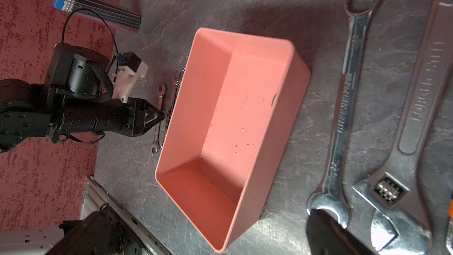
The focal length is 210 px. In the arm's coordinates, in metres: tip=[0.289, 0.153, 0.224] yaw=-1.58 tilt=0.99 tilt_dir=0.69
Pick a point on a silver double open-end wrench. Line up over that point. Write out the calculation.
Silver double open-end wrench: at (328, 199)
Going straight down, the gripper lands at: (337, 183)
Gap right in the picture ≈ -0.011 m
Gap up in the picture ≈ -0.016 m
Picture right, in the arm's axes = (cos(yaw), sin(yaw)) = (cos(-1.58), sin(-1.58)) = (-0.009, -1.000)
Picture up, in the arm's axes = (-sin(yaw), cos(yaw)) = (1.000, -0.009)
Move = gap right * picture right + gap up * picture up = -0.011 * (-0.009, -1.000) + (-0.016) * (1.000, -0.009) = (-0.016, 0.011) m
Goal = tip + move = (0.289, 0.153) + (-0.016, 0.011) = (0.273, 0.164) m
Distance to move = sqrt((-0.016)^2 + 0.011^2) = 0.019 m
Lined up to begin with (within 0.02 m)? 0.019 < 0.02, so yes
